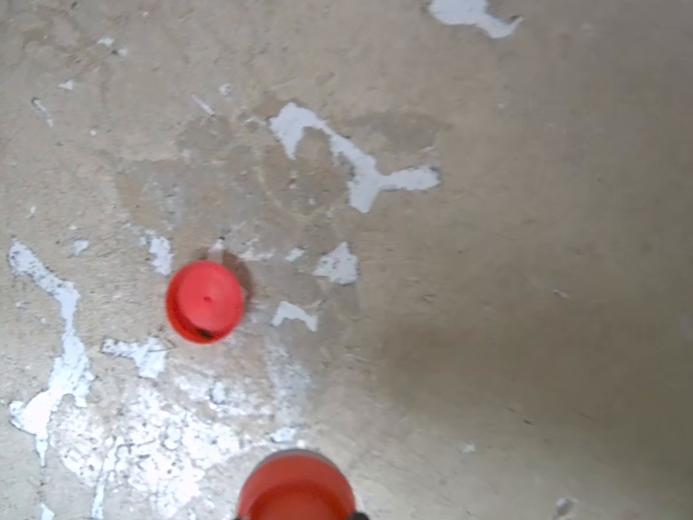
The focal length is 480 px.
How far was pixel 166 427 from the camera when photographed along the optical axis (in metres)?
0.164

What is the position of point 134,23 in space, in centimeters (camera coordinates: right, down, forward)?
(-7.6, -7.9, 16.6)

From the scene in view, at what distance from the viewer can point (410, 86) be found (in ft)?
0.577

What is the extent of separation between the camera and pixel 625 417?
0.180 m

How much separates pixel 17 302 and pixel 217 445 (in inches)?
3.39

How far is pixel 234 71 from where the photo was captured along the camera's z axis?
0.556 feet

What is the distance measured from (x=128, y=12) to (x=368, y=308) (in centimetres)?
13.1

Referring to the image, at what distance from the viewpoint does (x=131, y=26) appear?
16.6cm

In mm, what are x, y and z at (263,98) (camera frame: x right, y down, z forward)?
(-30, -53, 170)

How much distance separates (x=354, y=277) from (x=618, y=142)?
102 millimetres

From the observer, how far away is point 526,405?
177mm

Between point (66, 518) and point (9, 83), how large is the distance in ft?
0.481

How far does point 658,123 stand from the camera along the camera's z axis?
18.5cm

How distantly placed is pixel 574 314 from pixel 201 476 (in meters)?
0.142

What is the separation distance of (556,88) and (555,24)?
0.021 meters

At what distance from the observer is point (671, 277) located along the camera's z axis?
0.183 m

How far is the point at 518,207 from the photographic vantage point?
0.179m

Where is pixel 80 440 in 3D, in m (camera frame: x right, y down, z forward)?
(-0.095, 0.060, 0.161)
